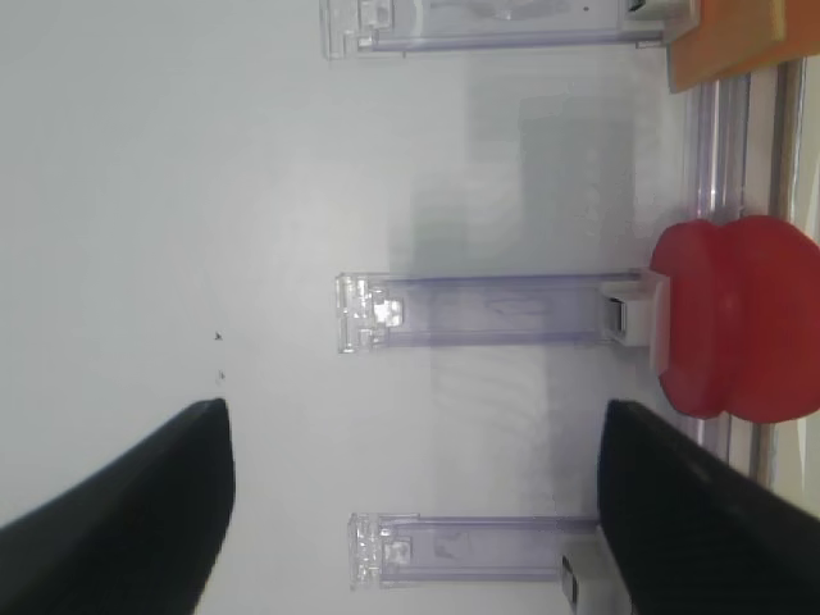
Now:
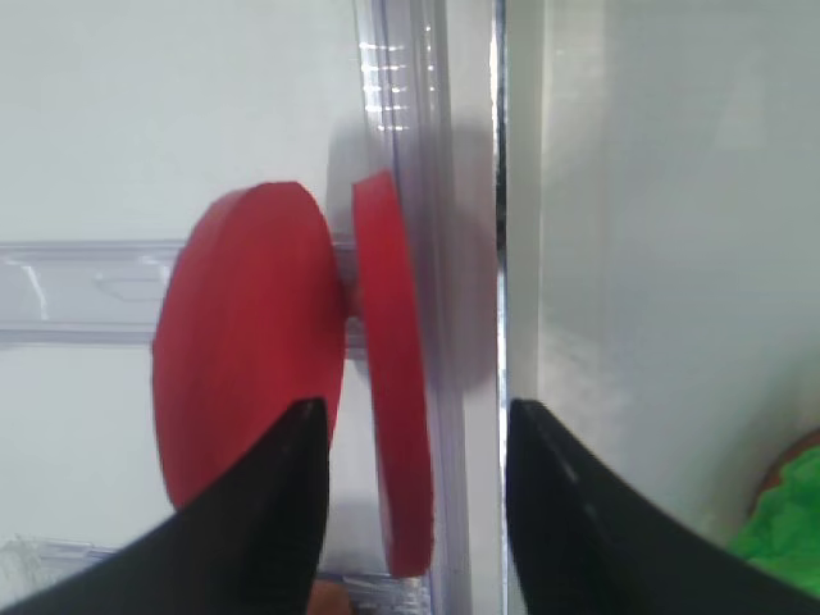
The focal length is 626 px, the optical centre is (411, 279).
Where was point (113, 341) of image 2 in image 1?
[485, 343]
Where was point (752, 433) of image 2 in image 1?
out of view
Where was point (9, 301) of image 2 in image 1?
[415, 317]
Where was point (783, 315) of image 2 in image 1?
out of view
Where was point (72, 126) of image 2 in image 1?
[495, 202]
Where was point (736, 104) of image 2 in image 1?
out of view
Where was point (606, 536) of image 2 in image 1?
on the gripper
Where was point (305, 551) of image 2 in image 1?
on the gripper
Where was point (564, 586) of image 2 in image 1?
on the gripper
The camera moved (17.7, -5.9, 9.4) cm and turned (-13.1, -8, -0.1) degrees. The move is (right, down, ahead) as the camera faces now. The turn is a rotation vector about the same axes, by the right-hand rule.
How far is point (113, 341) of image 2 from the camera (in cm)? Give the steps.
In image 1: (485, 343)
Lens distortion: small
Corrected for the turn = (485, 343) rotated by (13.1, 8, 0.1) degrees = (576, 199)
Parallax in x = 576 - 113 = 463 px
Pixels from centre = 576 - 411 = 165 px
Depth = (focal length · move right - pixels from centre · move ahead) / parallax = (626 · 17.7 - 165 · 9.4) / 463 = (11080.2 - 1551) / 463 = 9529.2 / 463 = 20.6 cm
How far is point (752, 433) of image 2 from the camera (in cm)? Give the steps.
In image 1: out of view, so can't triangulate
Estimated depth ≈ 17.8 cm
